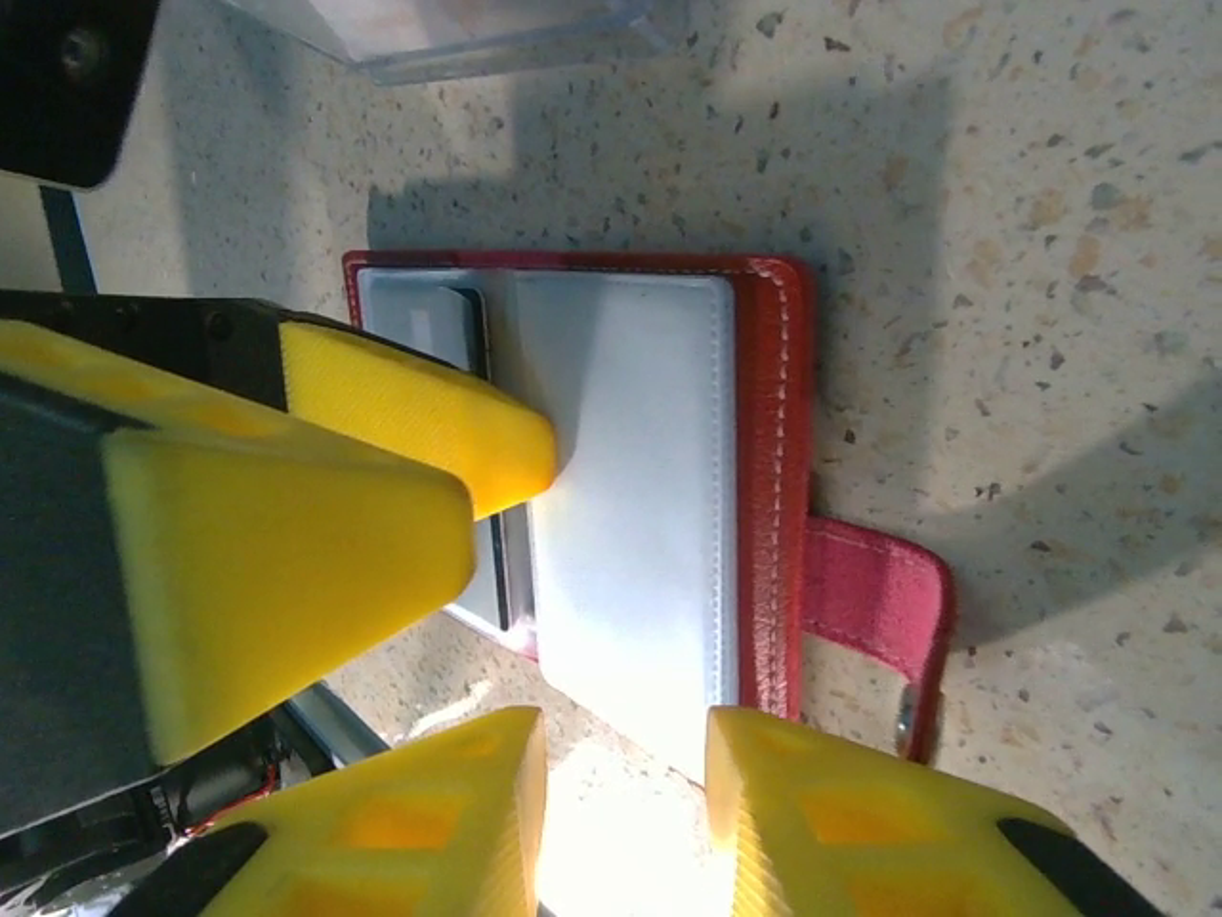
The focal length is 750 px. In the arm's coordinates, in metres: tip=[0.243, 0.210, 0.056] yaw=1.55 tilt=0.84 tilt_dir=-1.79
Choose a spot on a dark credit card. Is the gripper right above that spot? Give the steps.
Dark credit card: pixel (470, 327)
Where the gripper would land: (820, 623)
Error right in the image ≈ -0.088 m
Error up in the image ≈ 0.041 m
Image right, in the arm's axes = (cos(yaw), sin(yaw)) = (cos(1.55), sin(1.55)) = (0.021, 1.000)
Image up, in the arm's axes = (-sin(yaw), cos(yaw)) = (-1.000, 0.021)
Move = error right × image right + error up × image up = -0.088 × (0.021, 1.000) + 0.041 × (-1.000, 0.021) = (-0.043, -0.087) m
Goal = tip + move = (0.243, 0.210) + (-0.043, -0.087) = (0.200, 0.123) m
Distance to move = √((-0.043)² + (-0.087)²) = 0.097 m
Lined up (within 0.02 m)? 0.097 ≥ 0.02, so no
